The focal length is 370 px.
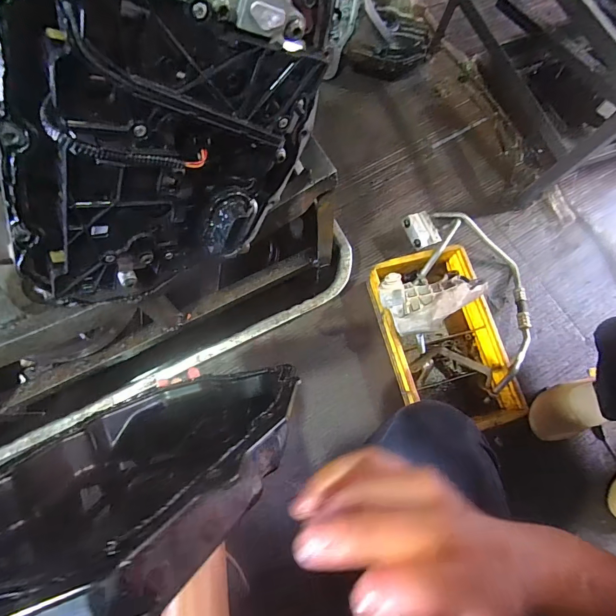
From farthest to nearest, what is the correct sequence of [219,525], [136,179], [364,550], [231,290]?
[231,290] > [136,179] > [219,525] > [364,550]

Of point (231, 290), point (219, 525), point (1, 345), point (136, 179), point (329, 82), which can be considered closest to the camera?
point (219, 525)

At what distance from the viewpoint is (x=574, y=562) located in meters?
0.283

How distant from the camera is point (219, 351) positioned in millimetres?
690

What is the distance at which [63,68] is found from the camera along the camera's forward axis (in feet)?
0.598

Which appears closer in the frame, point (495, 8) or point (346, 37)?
point (346, 37)

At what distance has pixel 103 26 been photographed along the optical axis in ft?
0.587

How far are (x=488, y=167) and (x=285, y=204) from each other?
67.6 centimetres

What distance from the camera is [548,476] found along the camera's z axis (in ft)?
2.374

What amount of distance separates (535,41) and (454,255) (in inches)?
26.62

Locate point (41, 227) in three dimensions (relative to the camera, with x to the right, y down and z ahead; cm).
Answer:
(-20.2, -6.1, 28.4)

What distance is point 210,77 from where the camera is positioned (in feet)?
0.746

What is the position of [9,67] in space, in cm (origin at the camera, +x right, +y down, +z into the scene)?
(-15.7, -12.6, 19.6)

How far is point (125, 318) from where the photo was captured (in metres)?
0.600

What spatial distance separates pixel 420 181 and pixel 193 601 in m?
0.880

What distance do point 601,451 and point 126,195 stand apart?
919mm

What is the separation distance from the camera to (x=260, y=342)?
31.07 inches

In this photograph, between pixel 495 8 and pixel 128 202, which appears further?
pixel 495 8

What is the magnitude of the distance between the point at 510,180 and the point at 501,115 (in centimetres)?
18.8

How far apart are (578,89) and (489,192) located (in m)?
0.345

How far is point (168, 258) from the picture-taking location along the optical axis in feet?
1.197

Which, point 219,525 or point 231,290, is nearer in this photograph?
point 219,525

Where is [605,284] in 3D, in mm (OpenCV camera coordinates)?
(656, -53, 821)
